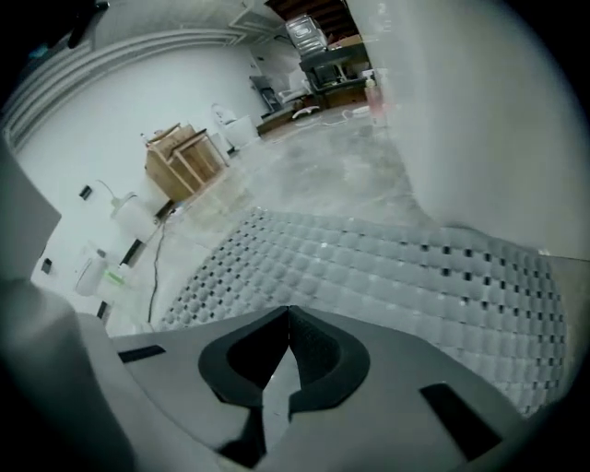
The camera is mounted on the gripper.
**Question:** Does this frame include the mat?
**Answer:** Yep

